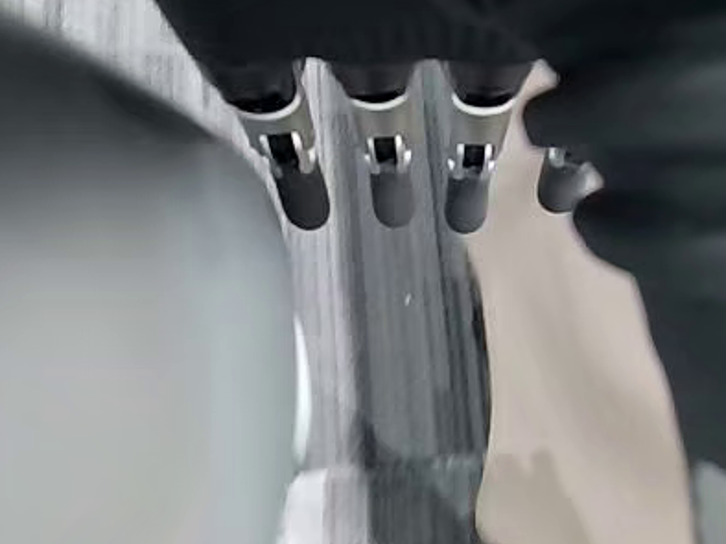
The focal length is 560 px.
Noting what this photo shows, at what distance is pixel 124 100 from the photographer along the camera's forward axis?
0.533 ft

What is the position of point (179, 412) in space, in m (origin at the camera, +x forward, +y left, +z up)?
(0.161, 0.050, -0.038)

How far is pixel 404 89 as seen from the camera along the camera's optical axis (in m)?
0.140

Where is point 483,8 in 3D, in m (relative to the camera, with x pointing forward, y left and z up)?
(0.068, -0.015, 0.033)

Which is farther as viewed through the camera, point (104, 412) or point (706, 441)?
point (104, 412)

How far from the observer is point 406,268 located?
572 millimetres

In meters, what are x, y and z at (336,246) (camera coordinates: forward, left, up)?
(0.600, 0.028, 0.028)

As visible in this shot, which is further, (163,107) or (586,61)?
(163,107)

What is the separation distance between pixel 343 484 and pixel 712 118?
1.873 ft

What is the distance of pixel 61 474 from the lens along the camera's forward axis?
13.0 centimetres

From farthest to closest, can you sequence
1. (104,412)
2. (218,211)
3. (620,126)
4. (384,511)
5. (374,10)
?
(384,511) → (218,211) → (104,412) → (374,10) → (620,126)

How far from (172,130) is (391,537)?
492mm

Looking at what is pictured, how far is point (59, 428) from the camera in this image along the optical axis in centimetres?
13.0

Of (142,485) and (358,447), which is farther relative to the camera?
(358,447)

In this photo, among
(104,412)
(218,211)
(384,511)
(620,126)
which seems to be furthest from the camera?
(384,511)

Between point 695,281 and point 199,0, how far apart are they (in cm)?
7.6

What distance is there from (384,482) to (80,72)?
49.5cm

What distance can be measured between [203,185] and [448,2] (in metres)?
0.125

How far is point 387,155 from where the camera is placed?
0.163 meters

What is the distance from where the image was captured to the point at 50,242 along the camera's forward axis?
5.27 inches

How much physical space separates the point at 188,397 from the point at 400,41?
0.392 feet

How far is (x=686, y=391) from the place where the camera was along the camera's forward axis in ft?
0.229

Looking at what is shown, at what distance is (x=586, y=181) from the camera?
158mm
